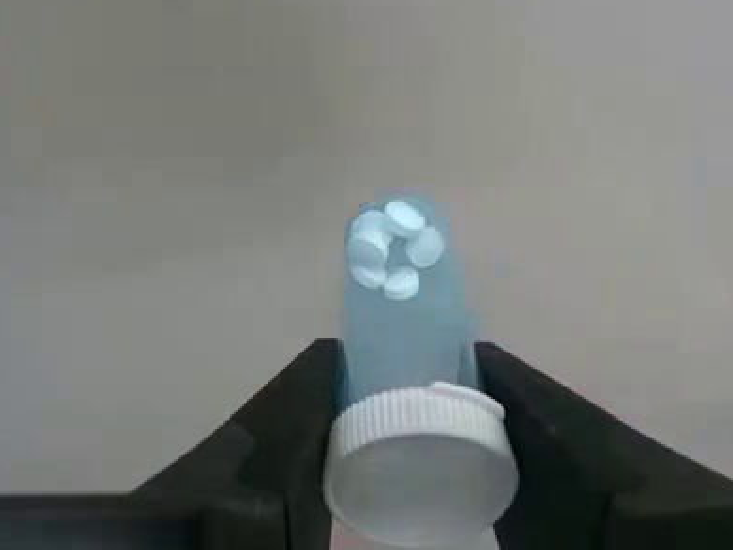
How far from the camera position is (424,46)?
0.142m

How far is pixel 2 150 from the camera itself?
12.5cm

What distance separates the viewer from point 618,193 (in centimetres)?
18.4

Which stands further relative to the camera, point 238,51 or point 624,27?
point 624,27

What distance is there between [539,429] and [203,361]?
116 millimetres

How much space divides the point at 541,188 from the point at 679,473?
12.1cm

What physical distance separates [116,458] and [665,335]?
0.192 meters

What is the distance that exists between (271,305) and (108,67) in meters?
0.073

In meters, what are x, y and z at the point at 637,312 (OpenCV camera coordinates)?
(0.094, 0.013, 0.215)

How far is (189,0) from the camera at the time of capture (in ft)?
0.400

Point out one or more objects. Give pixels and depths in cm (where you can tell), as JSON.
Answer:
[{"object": "white cap", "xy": [422, 469], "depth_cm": 7.9}, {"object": "pale bluish bottle", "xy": [393, 293]}]

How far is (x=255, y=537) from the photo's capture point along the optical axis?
0.046m

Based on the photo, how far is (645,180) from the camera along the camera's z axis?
0.185m

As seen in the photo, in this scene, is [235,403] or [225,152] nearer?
[225,152]

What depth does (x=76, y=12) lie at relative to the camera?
0.117 metres

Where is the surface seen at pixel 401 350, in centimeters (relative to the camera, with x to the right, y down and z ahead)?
(0.5, 1.1, 8.8)

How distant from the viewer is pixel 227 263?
156 millimetres

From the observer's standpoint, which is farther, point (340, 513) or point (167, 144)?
point (167, 144)
